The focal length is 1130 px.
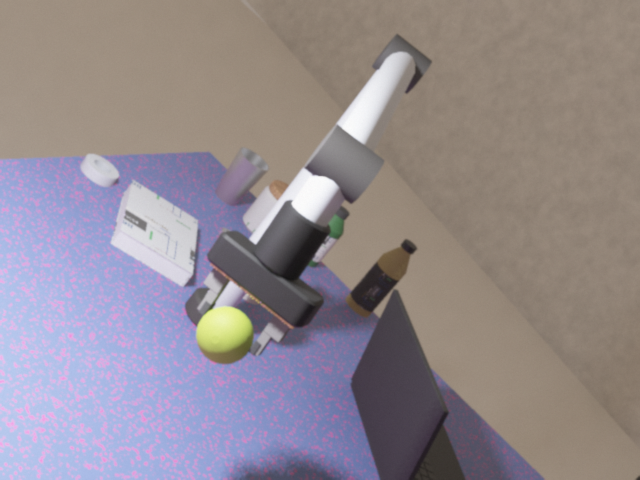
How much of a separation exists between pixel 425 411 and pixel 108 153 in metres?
2.538

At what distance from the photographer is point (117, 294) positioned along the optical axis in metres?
1.642

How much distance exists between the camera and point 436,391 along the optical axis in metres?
1.601

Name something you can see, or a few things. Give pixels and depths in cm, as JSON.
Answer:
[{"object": "bottle", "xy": [380, 279], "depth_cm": 213.7}, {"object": "cup", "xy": [241, 176], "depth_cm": 214.7}]

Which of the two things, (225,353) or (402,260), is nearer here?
(225,353)

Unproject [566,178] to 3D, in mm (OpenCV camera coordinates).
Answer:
(1208, -301, 5544)

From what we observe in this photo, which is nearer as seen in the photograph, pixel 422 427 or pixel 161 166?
pixel 422 427

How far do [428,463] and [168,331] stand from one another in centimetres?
48.9

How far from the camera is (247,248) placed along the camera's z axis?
4.256 feet

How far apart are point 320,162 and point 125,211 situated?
63.8 centimetres

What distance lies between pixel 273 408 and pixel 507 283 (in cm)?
411.0

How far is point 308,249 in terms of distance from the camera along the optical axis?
127.3cm

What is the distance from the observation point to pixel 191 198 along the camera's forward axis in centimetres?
208.9

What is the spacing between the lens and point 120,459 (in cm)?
134.3

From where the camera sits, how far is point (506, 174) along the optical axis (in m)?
5.753

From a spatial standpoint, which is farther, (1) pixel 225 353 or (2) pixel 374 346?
(2) pixel 374 346

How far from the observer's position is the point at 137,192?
188.6 centimetres

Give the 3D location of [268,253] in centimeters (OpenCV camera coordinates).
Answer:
(-5.8, 1.5, 127.3)
